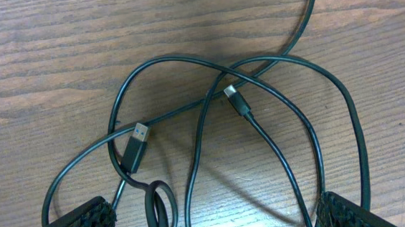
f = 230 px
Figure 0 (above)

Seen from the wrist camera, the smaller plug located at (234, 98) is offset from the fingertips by 17 millimetres right.
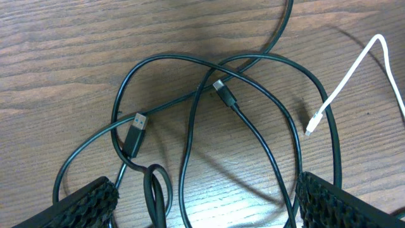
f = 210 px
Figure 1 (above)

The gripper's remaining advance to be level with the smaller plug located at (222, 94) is 100 millimetres.
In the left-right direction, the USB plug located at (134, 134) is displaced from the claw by 61 millimetres left.
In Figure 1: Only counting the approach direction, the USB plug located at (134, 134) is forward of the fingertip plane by 85 millimetres.
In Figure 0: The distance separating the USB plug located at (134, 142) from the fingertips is 108 millimetres.
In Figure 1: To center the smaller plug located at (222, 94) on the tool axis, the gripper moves 17 millimetres right and 8 millimetres up.
